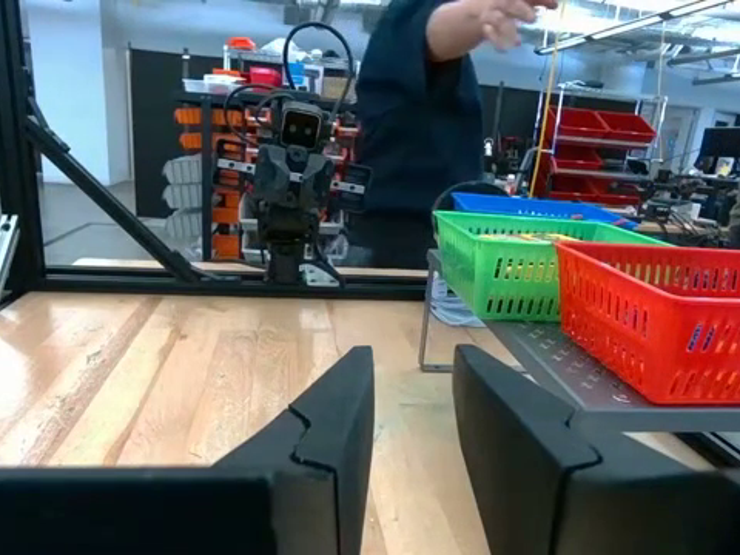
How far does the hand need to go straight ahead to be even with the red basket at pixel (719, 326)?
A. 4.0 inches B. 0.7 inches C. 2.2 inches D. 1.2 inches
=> A. 4.0 inches
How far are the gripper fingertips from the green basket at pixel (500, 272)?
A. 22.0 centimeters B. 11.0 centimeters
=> A. 22.0 centimeters
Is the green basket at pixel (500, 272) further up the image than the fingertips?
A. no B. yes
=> B. yes
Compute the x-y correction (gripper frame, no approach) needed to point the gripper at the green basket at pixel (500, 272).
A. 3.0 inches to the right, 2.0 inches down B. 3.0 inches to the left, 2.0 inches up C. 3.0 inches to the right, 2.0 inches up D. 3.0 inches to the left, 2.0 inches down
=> A. 3.0 inches to the right, 2.0 inches down
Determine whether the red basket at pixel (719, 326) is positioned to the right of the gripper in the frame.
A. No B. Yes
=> B. Yes
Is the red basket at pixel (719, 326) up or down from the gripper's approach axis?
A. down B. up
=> A. down
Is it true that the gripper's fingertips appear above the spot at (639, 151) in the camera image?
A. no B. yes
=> A. no
